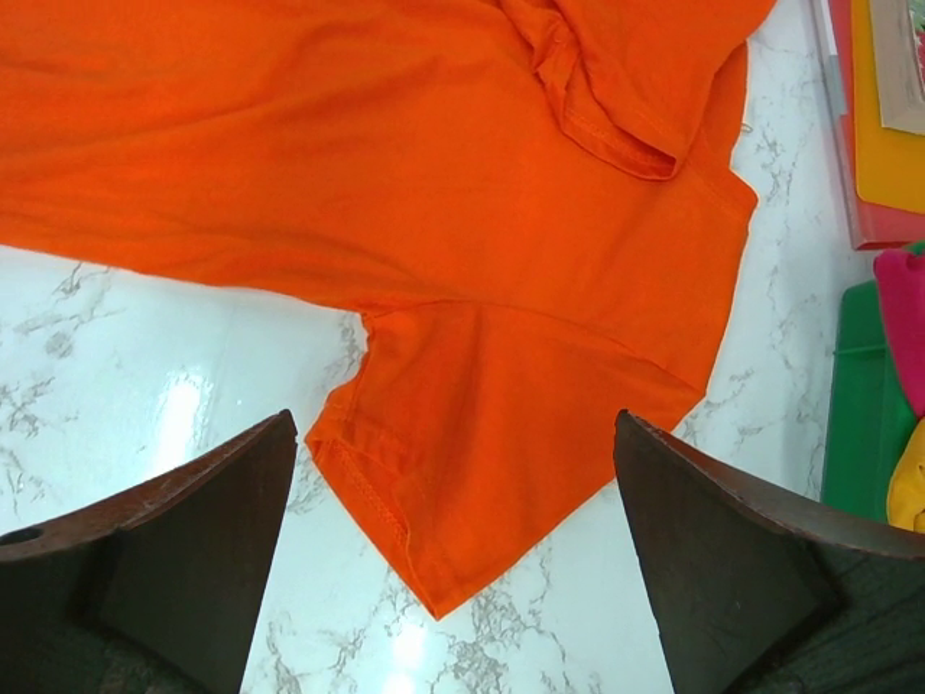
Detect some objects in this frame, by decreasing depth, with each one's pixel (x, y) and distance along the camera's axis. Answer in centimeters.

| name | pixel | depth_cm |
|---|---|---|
| yellow notebook | [891, 164] | 36.3 |
| red folder | [875, 227] | 35.5 |
| orange t-shirt | [534, 216] | 33.2 |
| green plastic bin | [872, 421] | 31.2 |
| pink cloth | [899, 275] | 28.0 |
| yellow cloth | [906, 486] | 26.9 |

